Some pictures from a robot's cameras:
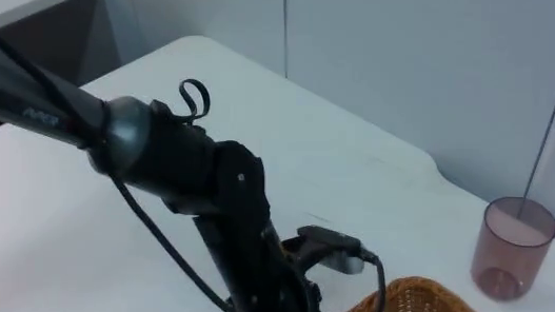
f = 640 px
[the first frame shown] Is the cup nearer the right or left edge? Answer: right
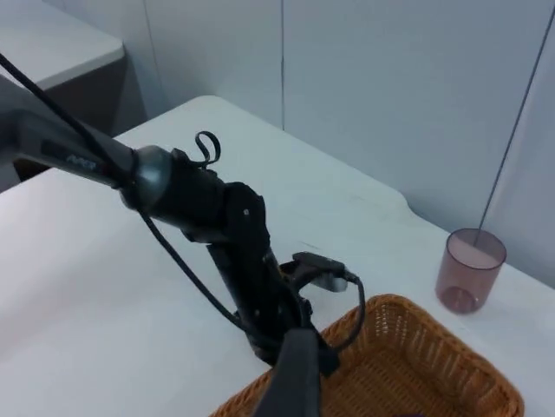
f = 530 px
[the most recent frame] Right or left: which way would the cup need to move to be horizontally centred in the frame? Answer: left
